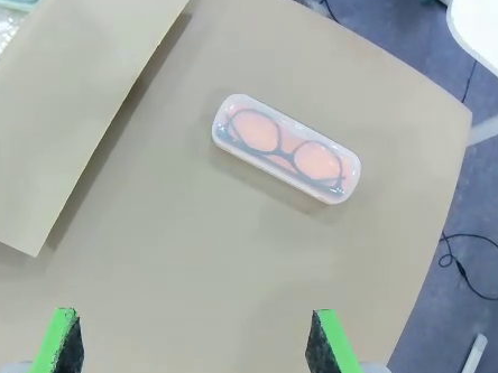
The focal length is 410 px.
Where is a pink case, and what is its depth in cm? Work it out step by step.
Location: (287, 148)
Edges: (216, 112), (354, 185)
Span in pixels = √((354 - 216)² + (185 - 112)²) = 156 px
Physical span ≈ 16.7 cm
Distance from the camera = focal length · physical span / span in pixels = 410 · 16.7 / 156 = 43.9 cm
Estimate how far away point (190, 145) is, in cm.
42.3
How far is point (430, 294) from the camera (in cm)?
129.9
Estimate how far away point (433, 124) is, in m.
0.440
